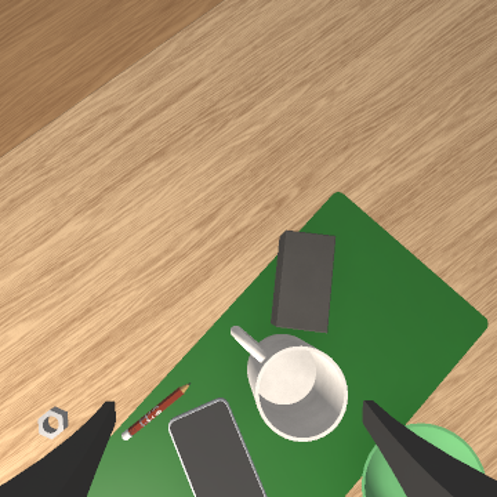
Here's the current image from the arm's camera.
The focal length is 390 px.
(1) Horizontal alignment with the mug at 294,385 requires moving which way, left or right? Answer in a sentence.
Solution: With respect to the fingers, the mug at 294,385 is located on the right.
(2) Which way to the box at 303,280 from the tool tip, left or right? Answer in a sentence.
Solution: To grasp the box at 303,280, the jaws have to slide right.
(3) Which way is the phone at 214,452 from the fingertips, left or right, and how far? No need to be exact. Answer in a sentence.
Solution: Relative to the jaws, the side-to-side position of the phone at 214,452 is 10 mm left.
